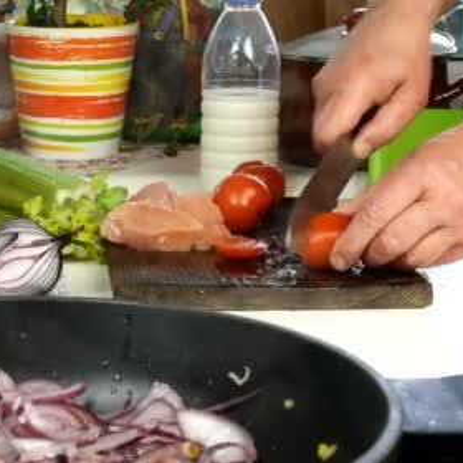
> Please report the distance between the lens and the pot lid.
272 centimetres
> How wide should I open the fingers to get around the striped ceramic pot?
14 centimetres
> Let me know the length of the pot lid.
20 centimetres
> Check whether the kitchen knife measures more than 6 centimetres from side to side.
nope
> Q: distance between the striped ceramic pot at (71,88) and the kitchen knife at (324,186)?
61 centimetres
